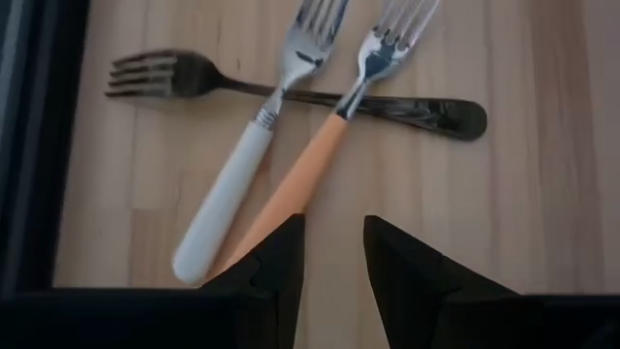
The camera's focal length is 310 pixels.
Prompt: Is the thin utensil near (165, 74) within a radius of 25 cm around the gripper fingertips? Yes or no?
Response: yes

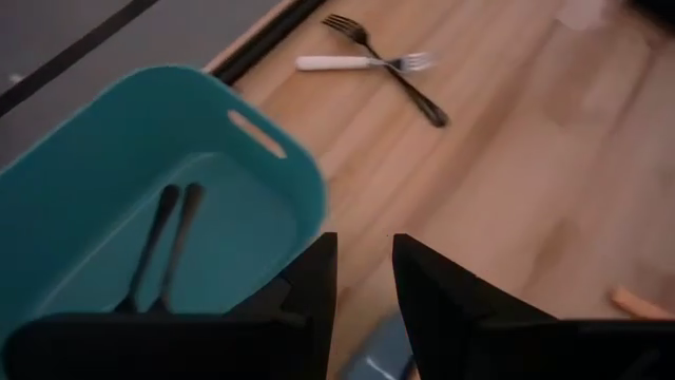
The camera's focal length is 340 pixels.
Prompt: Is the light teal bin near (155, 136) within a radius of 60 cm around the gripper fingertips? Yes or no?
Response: yes

